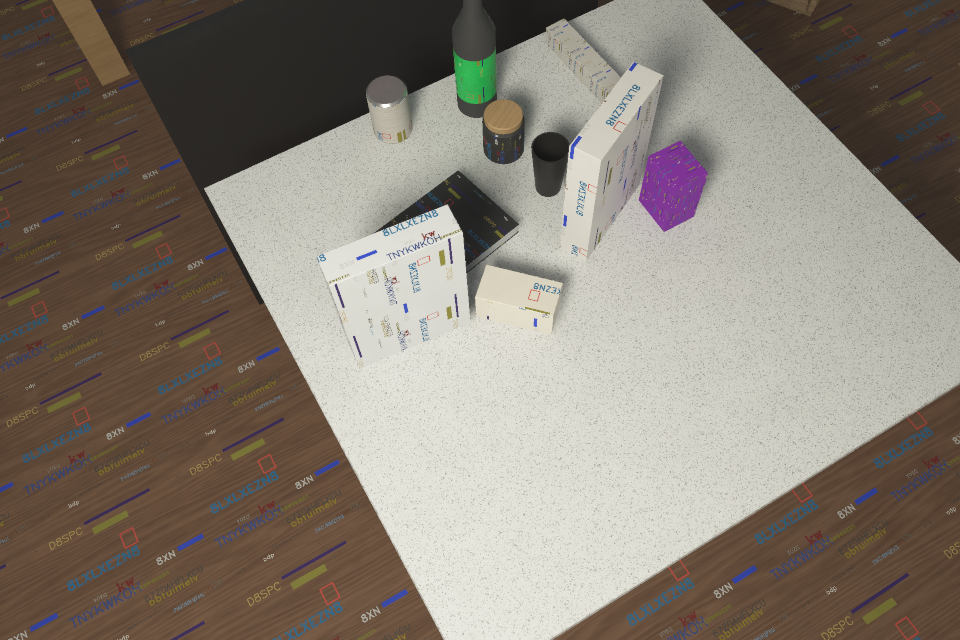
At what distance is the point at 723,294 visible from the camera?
58.90 inches

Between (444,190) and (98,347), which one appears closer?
(444,190)

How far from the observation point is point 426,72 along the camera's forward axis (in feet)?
6.858

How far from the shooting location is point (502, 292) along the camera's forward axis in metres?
1.430

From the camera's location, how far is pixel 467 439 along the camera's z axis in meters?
1.391

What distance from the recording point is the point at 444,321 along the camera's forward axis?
1.441 metres

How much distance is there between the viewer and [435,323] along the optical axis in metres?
1.434

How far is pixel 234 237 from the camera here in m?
1.577

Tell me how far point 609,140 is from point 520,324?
1.121 feet

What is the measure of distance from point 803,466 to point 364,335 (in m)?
0.702

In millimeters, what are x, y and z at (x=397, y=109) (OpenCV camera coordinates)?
(-147, -375, 1581)

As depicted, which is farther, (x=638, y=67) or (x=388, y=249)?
(x=638, y=67)

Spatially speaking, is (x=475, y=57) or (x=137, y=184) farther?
(x=137, y=184)

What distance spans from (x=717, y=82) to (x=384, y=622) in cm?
141.0

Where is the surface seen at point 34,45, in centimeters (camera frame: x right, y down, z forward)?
(-149.7, -92.2, 297.8)

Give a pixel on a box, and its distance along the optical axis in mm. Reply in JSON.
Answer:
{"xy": [518, 299], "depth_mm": 1424}

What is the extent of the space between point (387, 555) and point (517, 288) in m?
1.005

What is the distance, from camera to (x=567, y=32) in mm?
1721
